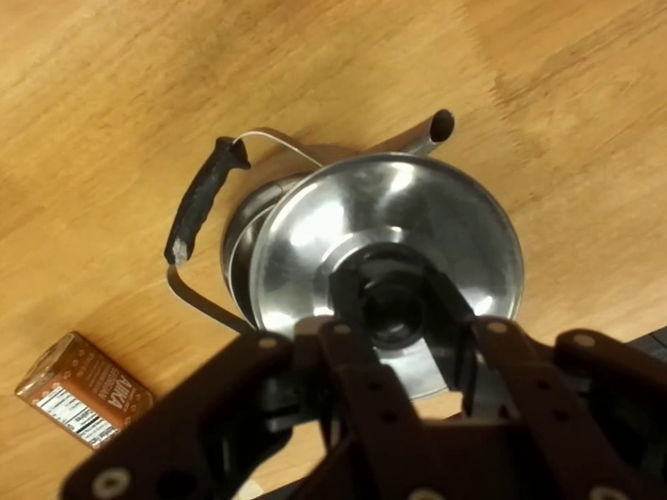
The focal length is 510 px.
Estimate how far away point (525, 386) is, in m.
0.098
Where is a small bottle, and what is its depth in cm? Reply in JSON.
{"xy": [76, 386], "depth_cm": 34.6}
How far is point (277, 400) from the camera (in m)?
0.116
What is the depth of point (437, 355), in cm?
16.2
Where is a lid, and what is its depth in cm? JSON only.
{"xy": [388, 196], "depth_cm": 16.8}
